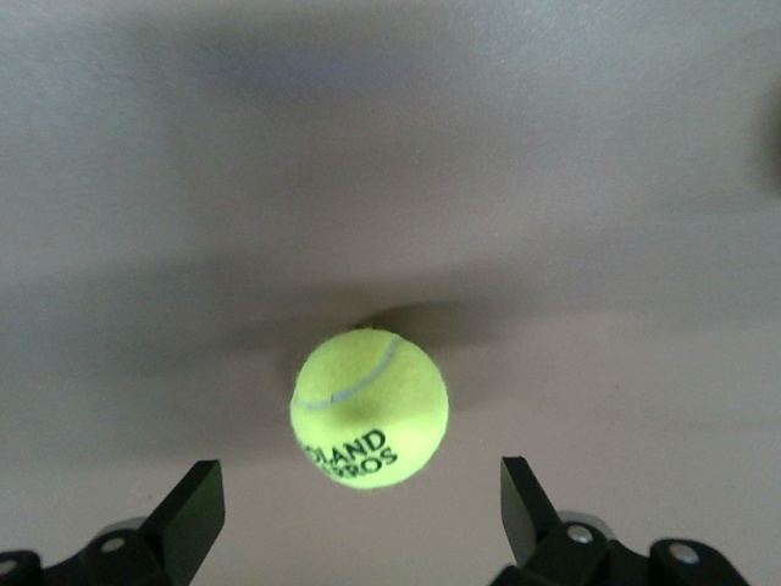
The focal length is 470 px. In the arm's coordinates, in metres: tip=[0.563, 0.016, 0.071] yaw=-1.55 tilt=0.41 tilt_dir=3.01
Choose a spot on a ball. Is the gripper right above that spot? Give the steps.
Ball: pixel (370, 412)
Spot straight below the gripper: (367, 429)
Error right in the picture ≈ 0.001 m
Error up in the picture ≈ 0.006 m
Picture right, in the arm's axes = (cos(yaw), sin(yaw)) = (cos(-1.55), sin(-1.55)) = (0.021, -1.000)
Picture up, in the arm's axes = (-sin(yaw), cos(yaw)) = (1.000, 0.021)
Move = error right × picture right + error up × picture up = 0.001 × (0.021, -1.000) + 0.006 × (1.000, 0.021) = (0.006, -0.001) m
Goal = tip + move = (0.563, 0.016) + (0.006, -0.001) = (0.569, 0.015) m
Distance to move = √(0.006² + (-0.001)²) = 0.006 m
Lined up (within 0.02 m)? 0.006 < 0.02, so yes
